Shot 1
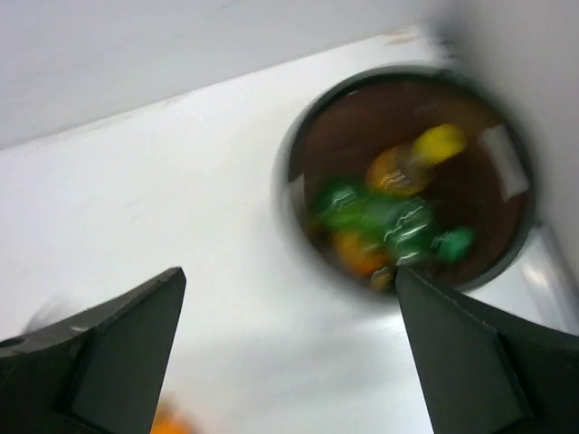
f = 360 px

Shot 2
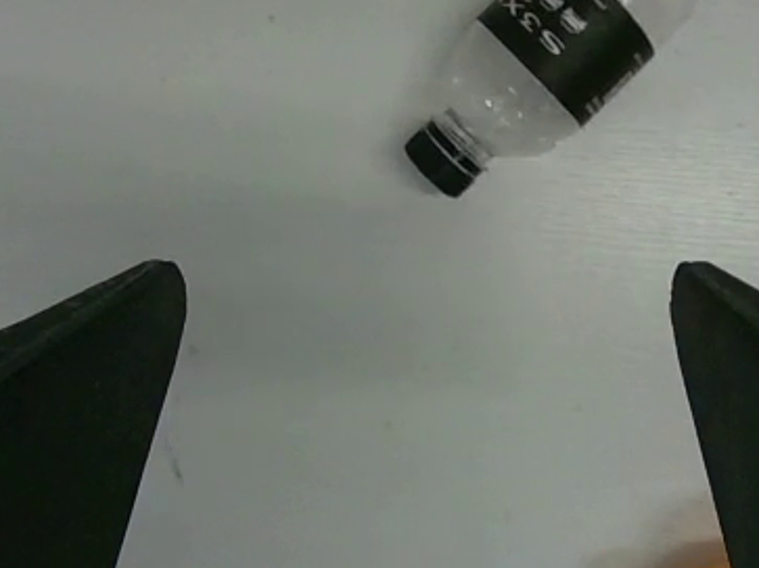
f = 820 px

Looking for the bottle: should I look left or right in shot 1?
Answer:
Right
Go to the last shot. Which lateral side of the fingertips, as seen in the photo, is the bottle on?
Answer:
Right
